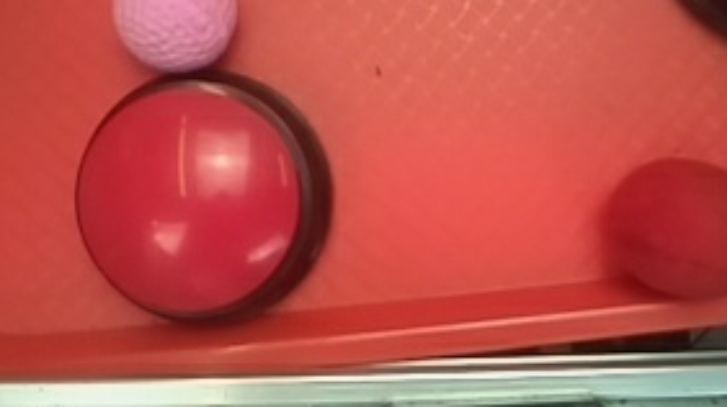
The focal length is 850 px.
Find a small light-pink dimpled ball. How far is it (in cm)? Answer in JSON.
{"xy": [174, 9], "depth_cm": 26.6}
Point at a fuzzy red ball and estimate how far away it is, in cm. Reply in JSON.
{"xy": [689, 227], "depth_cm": 27.2}
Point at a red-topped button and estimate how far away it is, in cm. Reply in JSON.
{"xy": [194, 194], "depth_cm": 26.2}
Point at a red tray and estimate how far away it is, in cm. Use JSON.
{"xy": [519, 75], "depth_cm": 29.7}
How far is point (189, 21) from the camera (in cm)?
26.8
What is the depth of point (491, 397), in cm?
28.5
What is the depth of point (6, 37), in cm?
29.3
